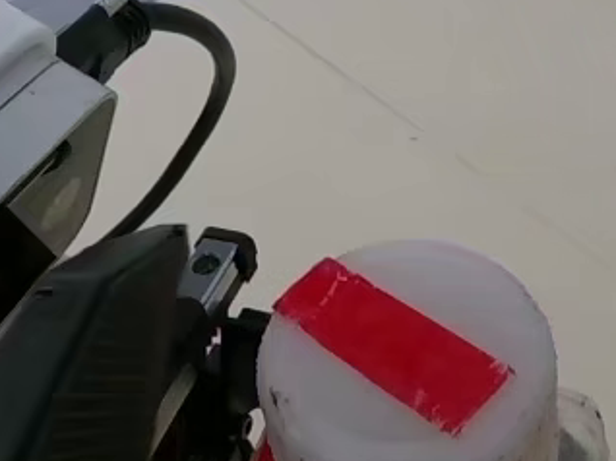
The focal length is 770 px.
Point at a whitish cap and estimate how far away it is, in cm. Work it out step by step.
Location: (405, 401)
Opposite edges: (265, 415), (556, 403)
Size in pixels = √((556 - 265)² + (415 - 403)²) = 291 px
Real size ≈ 3.8 cm
Depth = focal length × real size / size in pixels = 770 × 3.8 / 291 = 10.1 cm
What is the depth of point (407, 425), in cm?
9.4
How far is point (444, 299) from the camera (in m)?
0.11
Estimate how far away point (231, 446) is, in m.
0.15
